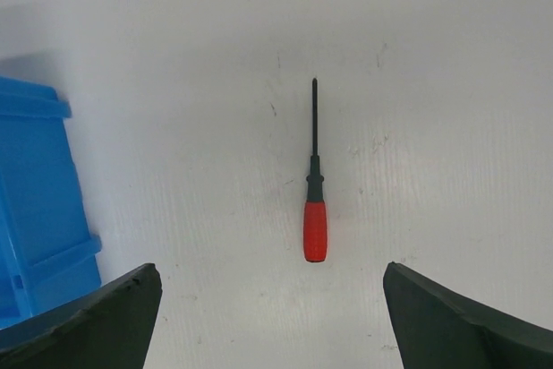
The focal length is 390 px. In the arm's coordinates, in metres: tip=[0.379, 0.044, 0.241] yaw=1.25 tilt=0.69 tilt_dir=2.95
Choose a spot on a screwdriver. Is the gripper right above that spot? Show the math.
Screwdriver: pixel (316, 226)
Spot straight below the gripper: (299, 191)
Error right in the image ~ 0.017 m
Error up in the image ~ -0.029 m
Image right, in the arm's axes = (cos(yaw), sin(yaw)) = (cos(1.25), sin(1.25)) = (0.315, 0.949)
Image up, in the arm's axes = (-sin(yaw), cos(yaw)) = (-0.949, 0.315)
Move = error right * image right + error up * image up = 0.017 * (0.315, 0.949) + (-0.029) * (-0.949, 0.315) = (0.033, 0.007) m
Target = tip + move = (0.379, 0.044) + (0.033, 0.007) = (0.412, 0.051) m
Length of the move = sqrt(0.033**2 + 0.007**2) = 0.034 m
Lined up (within 0.02 m)? 0.034 >= 0.02, so no
